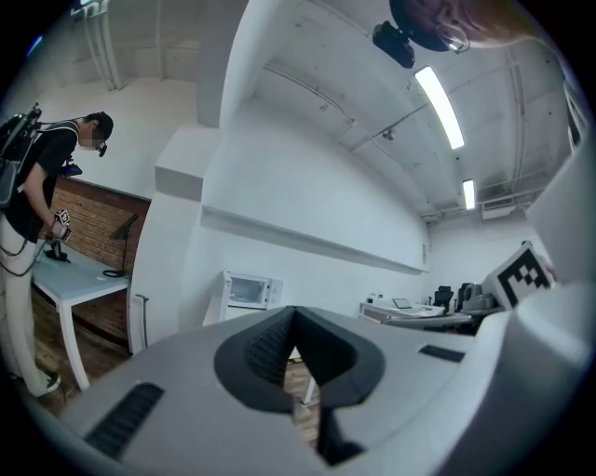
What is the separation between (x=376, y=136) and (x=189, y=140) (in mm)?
2266

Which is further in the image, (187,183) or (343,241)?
(343,241)

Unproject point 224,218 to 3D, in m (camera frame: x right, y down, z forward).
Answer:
(-0.685, -0.174, 1.228)

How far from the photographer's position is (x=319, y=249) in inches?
66.64

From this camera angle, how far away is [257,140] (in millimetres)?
1282

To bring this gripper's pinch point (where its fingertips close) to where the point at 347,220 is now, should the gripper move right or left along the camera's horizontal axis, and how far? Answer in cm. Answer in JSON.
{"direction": "right", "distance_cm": 63.5}

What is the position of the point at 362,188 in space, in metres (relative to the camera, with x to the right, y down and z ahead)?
(1.014, -0.772, 2.018)

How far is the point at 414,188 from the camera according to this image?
97.35 inches

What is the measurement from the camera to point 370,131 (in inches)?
62.69

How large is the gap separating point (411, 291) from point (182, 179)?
461.0 cm

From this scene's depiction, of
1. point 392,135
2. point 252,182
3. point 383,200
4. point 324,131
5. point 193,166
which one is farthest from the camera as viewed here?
point 383,200

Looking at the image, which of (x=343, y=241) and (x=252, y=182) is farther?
(x=343, y=241)

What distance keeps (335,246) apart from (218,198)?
1.462 m

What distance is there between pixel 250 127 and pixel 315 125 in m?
0.973

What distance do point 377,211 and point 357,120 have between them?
142.0 centimetres

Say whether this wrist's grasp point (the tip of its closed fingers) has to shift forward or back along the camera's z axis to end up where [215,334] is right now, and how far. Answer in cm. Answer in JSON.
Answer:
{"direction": "back", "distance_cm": 5.1}

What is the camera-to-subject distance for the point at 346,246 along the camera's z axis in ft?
5.559

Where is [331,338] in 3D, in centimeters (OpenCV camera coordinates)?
(1.8, 5.7, 6.7)

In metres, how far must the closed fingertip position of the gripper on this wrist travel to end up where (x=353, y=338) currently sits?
0.055

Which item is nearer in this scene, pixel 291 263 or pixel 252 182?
pixel 252 182

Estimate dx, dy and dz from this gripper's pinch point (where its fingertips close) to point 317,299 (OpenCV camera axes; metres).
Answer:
(0.220, 0.689, 1.465)

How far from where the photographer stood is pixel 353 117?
145.9 cm

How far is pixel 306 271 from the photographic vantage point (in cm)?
156.4

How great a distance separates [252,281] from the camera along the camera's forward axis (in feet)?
3.356

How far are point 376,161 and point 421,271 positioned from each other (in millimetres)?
3224

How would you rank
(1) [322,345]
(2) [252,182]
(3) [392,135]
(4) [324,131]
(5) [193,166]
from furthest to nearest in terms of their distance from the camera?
(4) [324,131] > (3) [392,135] > (2) [252,182] > (5) [193,166] > (1) [322,345]

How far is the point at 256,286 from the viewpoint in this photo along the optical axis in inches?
40.73
